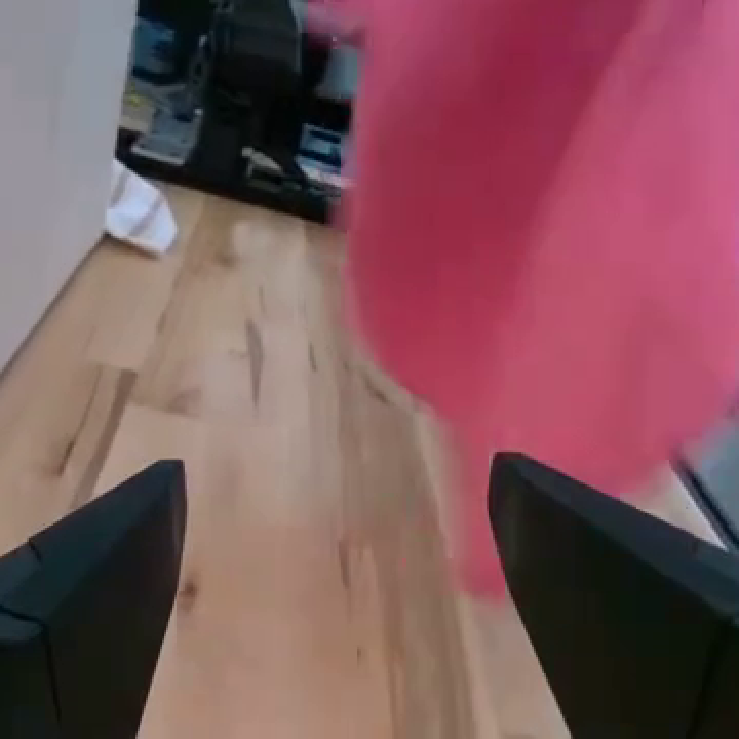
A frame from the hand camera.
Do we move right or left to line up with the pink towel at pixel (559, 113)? right
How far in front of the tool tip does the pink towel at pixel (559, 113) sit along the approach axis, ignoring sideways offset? 7.5 centimeters
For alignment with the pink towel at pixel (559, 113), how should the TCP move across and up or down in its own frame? right: 5.7 centimeters, up: 6.1 centimeters
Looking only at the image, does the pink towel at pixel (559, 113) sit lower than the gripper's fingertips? no
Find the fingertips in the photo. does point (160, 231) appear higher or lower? higher
